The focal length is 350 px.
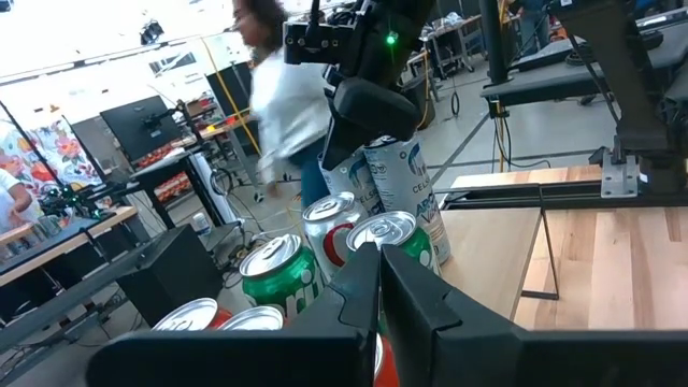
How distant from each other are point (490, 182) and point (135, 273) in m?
2.009

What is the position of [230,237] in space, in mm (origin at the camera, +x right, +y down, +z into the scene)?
(-1092, 379, 3260)

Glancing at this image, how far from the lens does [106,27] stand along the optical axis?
431.8cm

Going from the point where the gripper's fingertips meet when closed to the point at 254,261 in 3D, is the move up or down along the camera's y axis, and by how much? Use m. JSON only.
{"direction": "down", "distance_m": 0.034}

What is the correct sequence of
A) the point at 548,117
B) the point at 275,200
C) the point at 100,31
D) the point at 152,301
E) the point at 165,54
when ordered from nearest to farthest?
the point at 152,301 < the point at 548,117 < the point at 275,200 < the point at 100,31 < the point at 165,54

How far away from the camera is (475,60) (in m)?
5.556

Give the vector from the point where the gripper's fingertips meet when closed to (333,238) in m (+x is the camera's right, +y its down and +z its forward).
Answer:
(-0.022, 0.019, 0.208)

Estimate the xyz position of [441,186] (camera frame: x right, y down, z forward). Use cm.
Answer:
(77.6, -8.3, 286.9)

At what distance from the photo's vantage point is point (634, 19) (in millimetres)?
411

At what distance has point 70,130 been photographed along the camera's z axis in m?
3.652

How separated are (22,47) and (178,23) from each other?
5.793 feet

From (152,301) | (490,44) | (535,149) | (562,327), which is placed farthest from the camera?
(535,149)

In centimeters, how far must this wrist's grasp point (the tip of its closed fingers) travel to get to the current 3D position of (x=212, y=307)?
18.4

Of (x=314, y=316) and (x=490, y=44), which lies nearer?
(x=314, y=316)

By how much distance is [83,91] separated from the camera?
13.698ft

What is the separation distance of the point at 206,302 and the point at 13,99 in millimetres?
4922

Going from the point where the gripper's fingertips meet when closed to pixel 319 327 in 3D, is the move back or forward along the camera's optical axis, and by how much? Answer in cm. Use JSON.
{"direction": "back", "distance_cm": 5.2}

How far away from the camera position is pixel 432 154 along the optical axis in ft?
11.605

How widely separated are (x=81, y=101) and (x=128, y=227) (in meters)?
2.684

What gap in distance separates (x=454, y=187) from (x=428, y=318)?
2.775ft

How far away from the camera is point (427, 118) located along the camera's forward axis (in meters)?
4.575

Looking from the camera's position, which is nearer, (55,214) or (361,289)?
(361,289)

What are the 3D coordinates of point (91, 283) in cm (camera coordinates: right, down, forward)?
(-163.5, 55.5, 220.6)

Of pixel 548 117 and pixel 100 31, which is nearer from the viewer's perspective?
pixel 548 117

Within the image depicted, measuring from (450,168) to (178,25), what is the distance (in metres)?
4.231

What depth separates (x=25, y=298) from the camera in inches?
97.83

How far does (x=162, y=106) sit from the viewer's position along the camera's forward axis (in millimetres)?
3035
